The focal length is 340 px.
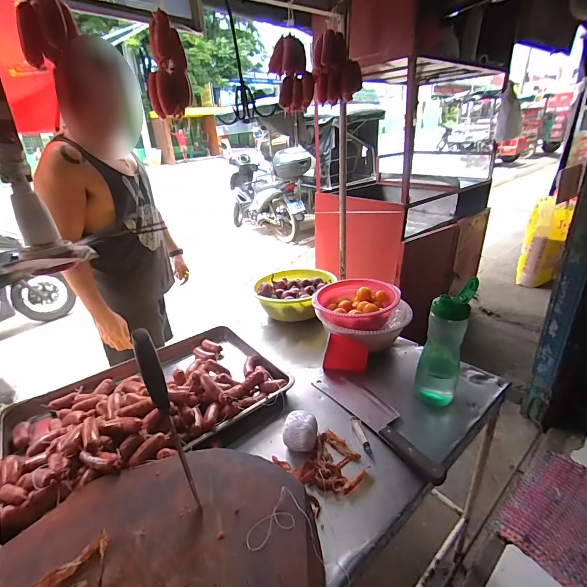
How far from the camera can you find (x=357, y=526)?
1.772 feet

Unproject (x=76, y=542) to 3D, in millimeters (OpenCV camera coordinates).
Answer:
(-294, 337, 455)

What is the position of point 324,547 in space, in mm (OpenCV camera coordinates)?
(47, 389, 516)

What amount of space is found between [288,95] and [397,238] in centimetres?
97.5

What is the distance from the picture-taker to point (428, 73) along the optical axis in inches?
73.21

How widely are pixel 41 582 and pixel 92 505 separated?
0.372 ft

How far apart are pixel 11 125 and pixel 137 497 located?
0.604 metres

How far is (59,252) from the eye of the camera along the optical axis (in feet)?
1.893

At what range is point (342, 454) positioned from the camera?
0.658 m

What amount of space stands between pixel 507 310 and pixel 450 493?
1.496m

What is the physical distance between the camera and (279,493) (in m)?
0.498

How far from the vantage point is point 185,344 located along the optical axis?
3.334ft

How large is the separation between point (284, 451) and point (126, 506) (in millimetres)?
286

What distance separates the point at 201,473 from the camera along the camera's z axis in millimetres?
542

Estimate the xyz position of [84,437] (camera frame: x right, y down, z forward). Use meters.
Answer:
(-0.361, 0.249, 0.581)

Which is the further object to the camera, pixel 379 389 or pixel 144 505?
pixel 379 389

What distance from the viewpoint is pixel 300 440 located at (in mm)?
645

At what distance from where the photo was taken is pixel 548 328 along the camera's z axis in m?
1.403

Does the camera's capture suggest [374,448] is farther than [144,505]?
Yes

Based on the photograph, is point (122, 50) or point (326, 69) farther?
point (122, 50)

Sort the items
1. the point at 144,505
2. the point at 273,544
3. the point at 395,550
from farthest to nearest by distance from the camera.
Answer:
the point at 395,550 > the point at 144,505 > the point at 273,544

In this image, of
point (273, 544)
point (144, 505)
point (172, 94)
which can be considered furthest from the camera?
point (172, 94)

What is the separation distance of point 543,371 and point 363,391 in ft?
3.854
